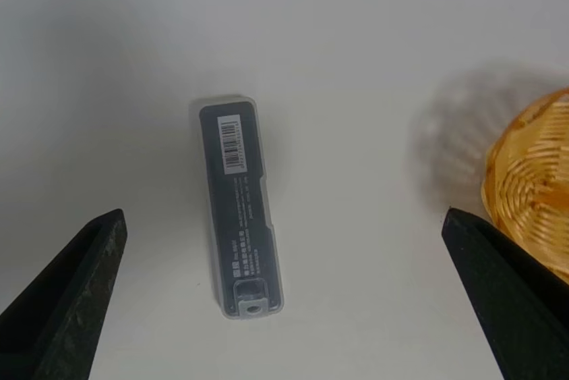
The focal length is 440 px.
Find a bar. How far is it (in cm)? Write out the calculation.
Location: (242, 209)
Edges: (209, 211), (267, 202)
Size in the image = √((267 − 209)² + (211 − 202)²) = 59 px
Actual size ≈ 3.4 cm
Depth = focal length × actual size ÷ size in the image = 440 × 3.4 ÷ 59 = 25.4 cm
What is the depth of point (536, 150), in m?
0.236
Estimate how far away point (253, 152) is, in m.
0.255
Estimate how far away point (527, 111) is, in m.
0.230
